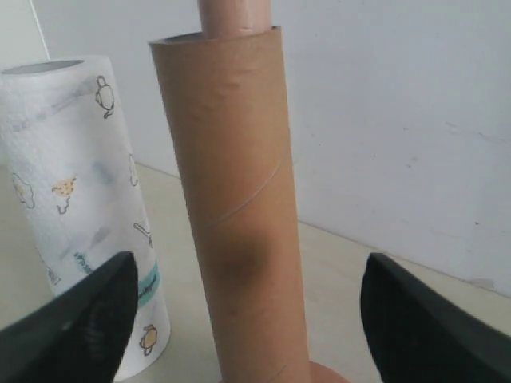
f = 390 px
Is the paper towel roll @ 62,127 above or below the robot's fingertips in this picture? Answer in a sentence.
The paper towel roll @ 62,127 appears above the robot's fingertips in the picture.
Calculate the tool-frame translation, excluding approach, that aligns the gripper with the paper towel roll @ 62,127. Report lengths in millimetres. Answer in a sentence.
Depth aside, aligning with the paper towel roll @ 62,127 needs a move of 116 mm to the left and 14 mm up.
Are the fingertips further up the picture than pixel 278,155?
No.
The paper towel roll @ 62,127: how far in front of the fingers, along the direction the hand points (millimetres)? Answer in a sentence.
For the fingertips to be even with the paper towel roll @ 62,127, the arm must advance 139 mm.
